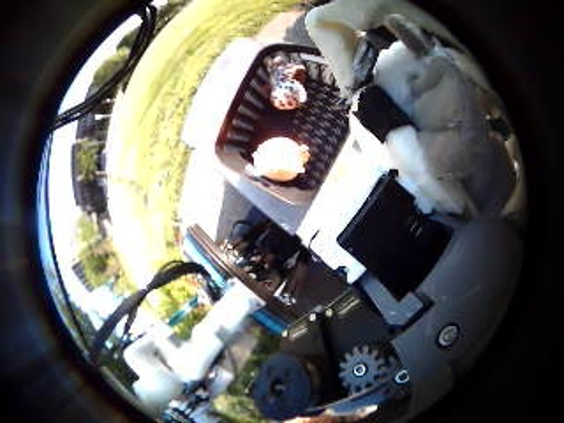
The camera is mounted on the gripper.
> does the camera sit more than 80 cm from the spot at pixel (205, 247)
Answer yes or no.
no
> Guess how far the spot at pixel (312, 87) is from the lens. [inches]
12.1 in
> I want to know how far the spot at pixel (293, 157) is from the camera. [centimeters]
31.2 cm
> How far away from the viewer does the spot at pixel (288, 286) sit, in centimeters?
41.1 cm
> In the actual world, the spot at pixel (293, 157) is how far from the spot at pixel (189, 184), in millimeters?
1591 mm
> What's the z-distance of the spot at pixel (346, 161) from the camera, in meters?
0.344 m
